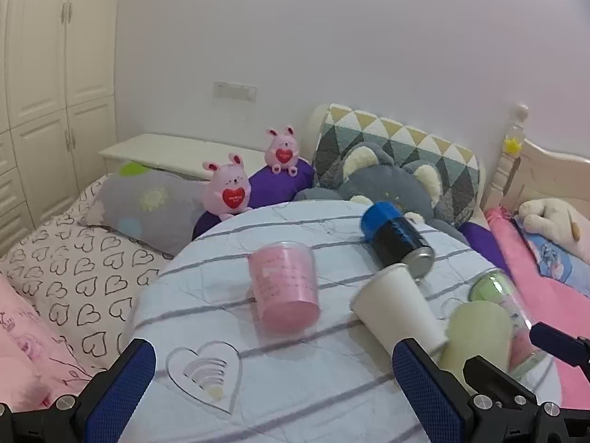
Which of the pink cup at (282, 269) or the white paper cup at (393, 308) would come nearer the other if slid leftward in the camera's view?
a) the white paper cup
b) the pink cup
a
Would pushing the white paper cup at (393, 308) to the right, as seen from the camera, move it toward the pink cup at (282, 269)?
a) yes
b) no
b
